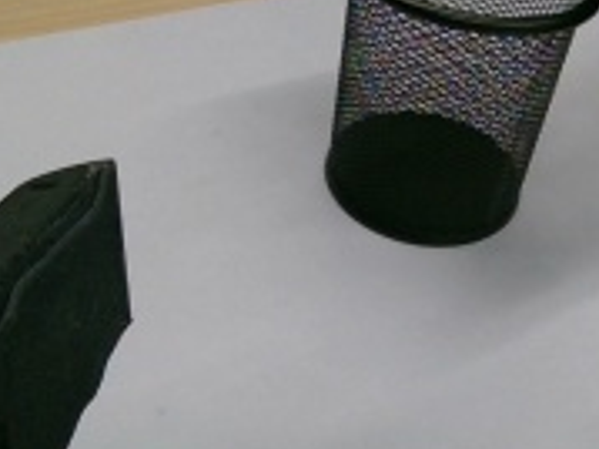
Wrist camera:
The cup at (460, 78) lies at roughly 23.1 cm from the camera.
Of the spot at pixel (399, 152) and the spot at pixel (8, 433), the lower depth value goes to the spot at pixel (8, 433).
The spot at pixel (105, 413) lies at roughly 22.1 cm from the camera.
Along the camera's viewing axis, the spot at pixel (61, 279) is 8.4 cm out.
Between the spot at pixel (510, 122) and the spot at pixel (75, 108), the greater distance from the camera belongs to the spot at pixel (75, 108).
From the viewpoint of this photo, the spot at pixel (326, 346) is 24.4 cm away.
